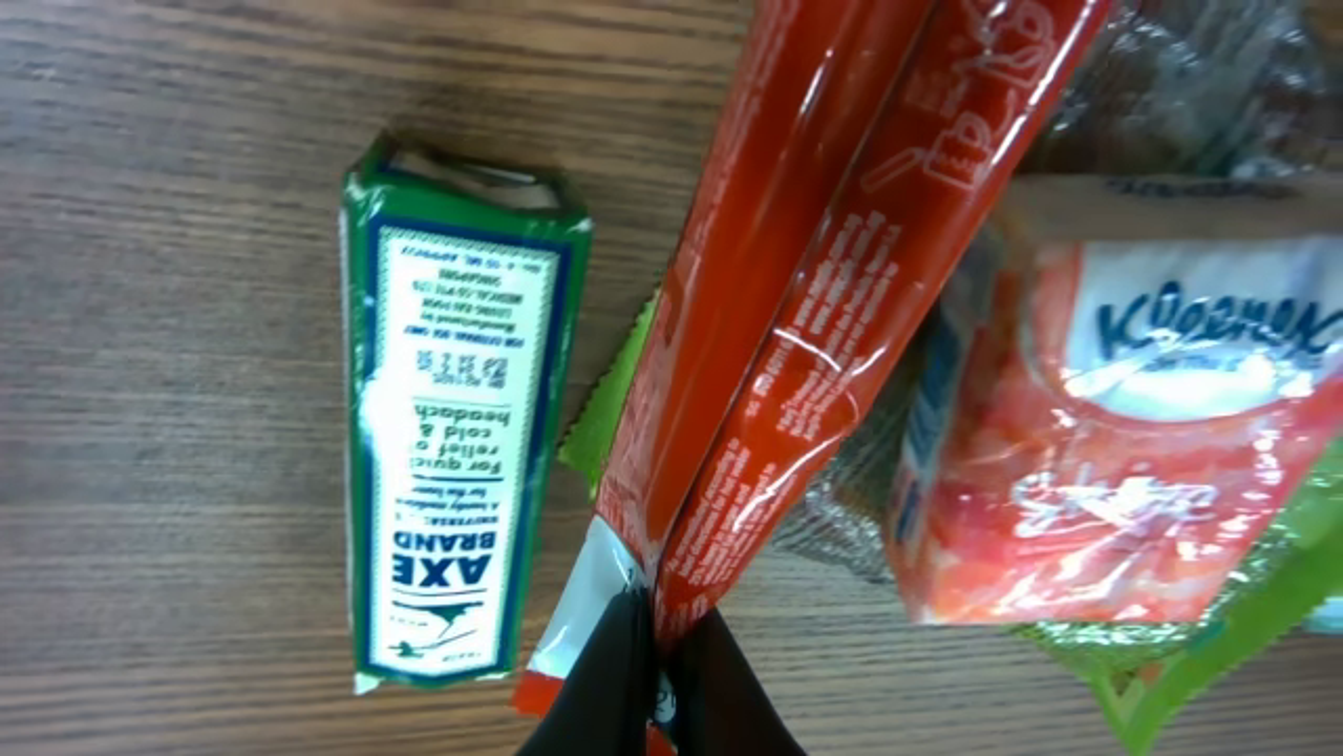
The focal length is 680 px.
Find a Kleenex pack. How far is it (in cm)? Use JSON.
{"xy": [1136, 421], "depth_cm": 8.9}
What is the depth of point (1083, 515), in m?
0.10
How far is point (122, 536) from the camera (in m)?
0.13
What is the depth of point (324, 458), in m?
0.13
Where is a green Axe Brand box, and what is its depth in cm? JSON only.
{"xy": [464, 421], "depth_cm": 10.2}
